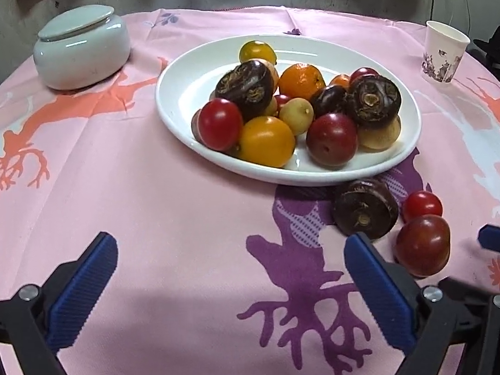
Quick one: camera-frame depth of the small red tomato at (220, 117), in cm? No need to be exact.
Somewhere near 17 cm.

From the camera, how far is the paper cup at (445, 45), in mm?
I'd estimate 280 mm.

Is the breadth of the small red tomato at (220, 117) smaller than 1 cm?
no

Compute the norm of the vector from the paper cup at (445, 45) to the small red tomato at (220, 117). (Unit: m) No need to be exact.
My estimate is 0.34 m.

